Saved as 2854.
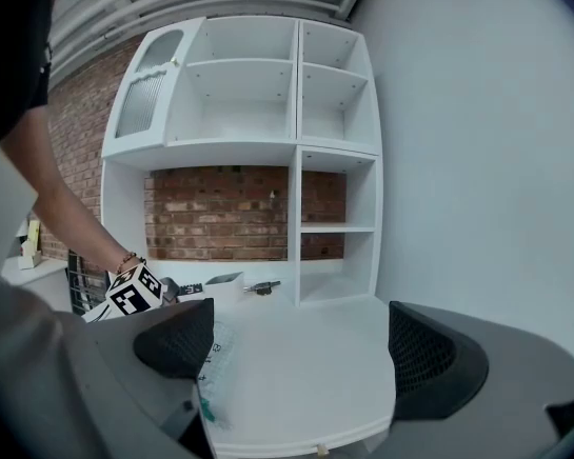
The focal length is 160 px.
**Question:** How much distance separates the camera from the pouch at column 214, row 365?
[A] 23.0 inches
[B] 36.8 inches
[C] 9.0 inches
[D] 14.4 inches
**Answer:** C

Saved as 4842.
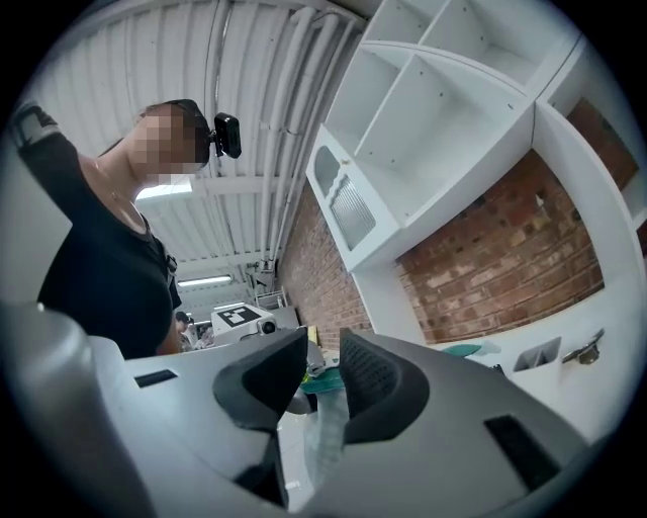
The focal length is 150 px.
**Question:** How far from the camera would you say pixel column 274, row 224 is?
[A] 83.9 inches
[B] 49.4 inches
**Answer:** A

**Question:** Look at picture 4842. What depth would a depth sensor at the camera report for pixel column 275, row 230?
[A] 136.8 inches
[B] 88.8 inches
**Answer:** B

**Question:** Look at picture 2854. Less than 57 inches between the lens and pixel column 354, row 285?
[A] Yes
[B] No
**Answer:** A

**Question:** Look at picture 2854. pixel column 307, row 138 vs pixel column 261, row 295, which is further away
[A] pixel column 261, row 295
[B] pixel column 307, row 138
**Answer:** A

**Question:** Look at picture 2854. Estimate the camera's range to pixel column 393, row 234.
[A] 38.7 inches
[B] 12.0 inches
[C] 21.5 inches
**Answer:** C

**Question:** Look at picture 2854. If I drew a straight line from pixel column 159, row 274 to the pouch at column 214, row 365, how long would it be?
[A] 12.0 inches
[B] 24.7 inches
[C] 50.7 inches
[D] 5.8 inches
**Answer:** B

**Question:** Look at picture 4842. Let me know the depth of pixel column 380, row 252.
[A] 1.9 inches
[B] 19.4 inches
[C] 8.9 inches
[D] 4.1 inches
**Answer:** B

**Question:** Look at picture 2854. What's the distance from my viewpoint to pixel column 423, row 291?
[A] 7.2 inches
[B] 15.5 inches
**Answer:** B

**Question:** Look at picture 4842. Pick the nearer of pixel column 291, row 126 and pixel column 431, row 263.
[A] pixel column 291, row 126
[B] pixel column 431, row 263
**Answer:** B

